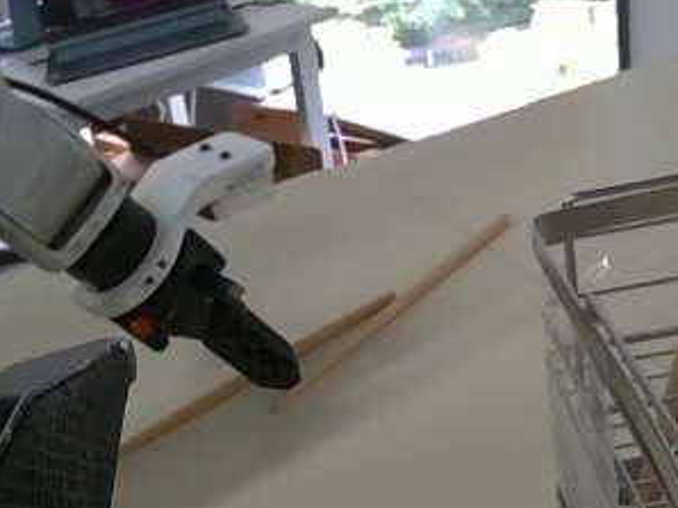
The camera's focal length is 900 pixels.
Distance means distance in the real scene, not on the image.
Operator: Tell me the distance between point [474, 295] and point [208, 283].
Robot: ~18 centimetres.
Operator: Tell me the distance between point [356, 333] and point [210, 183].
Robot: ~14 centimetres.
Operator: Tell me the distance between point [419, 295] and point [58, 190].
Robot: ~25 centimetres.
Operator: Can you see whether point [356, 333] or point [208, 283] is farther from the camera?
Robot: Point [356, 333].
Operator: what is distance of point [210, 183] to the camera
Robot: ~43 centimetres.
